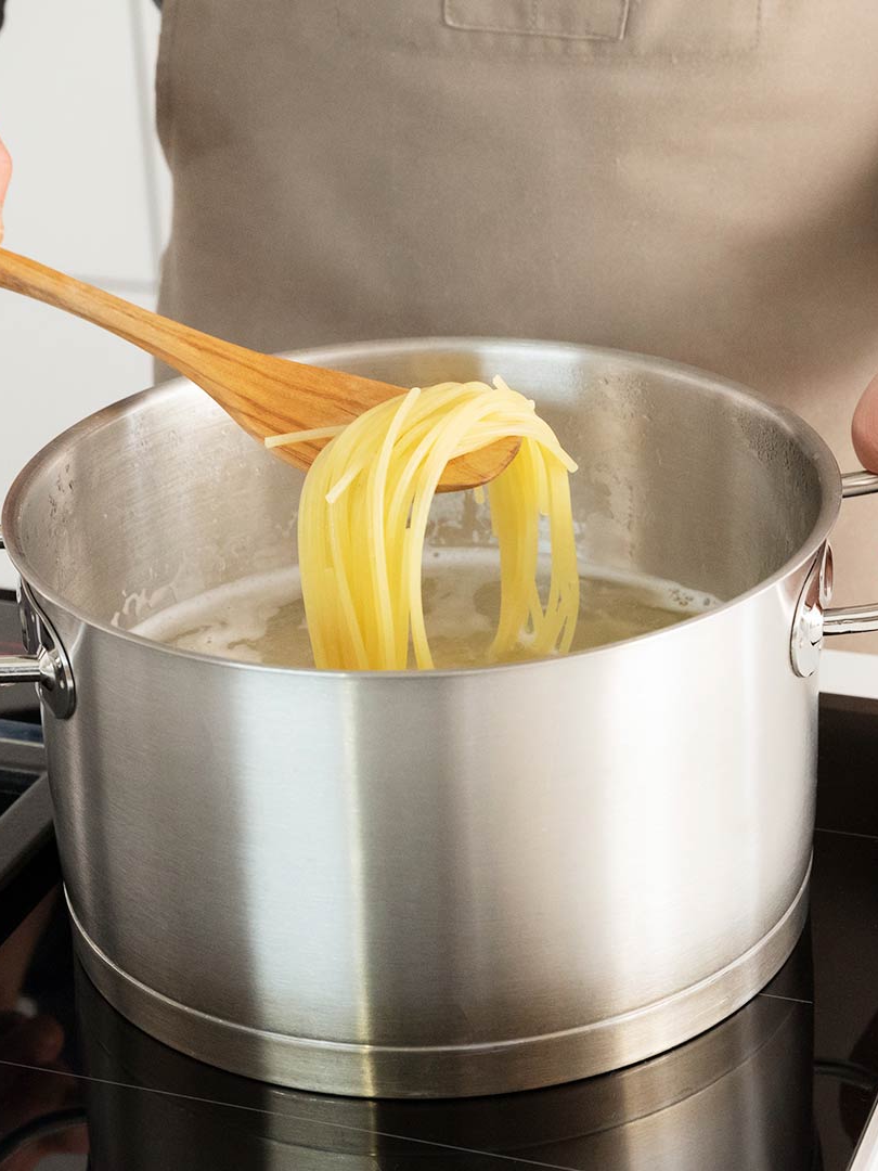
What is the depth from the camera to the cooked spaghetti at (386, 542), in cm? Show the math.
Opposite edges: (427, 386), (427, 669)
True size parallel to the image plane ≈ 11.2 cm
Apparent size = 669 − 386 = 283 px
Focal length ≈ 1920 px
Depth = focal length × true size ÷ apparent size = 1920 × 11.2 ÷ 283 = 76.0 cm
